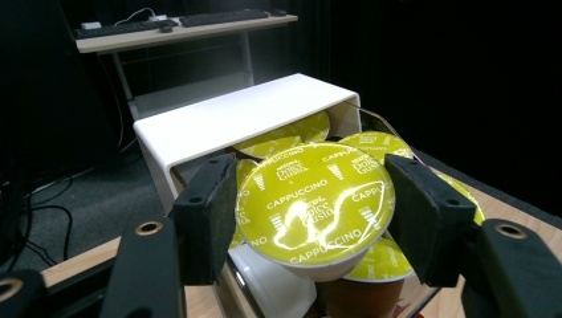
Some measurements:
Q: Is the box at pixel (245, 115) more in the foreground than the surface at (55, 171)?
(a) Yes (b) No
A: (a) Yes
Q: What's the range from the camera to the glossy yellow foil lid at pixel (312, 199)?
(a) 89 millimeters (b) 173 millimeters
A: (a) 89 millimeters
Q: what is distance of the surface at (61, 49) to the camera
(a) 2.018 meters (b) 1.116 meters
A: (b) 1.116 meters
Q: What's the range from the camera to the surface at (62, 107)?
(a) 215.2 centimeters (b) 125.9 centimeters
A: (b) 125.9 centimeters
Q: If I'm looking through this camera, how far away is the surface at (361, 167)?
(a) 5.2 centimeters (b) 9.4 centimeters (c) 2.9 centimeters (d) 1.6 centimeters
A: (b) 9.4 centimeters
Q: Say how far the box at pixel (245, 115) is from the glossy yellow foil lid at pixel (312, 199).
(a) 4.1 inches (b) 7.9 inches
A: (a) 4.1 inches
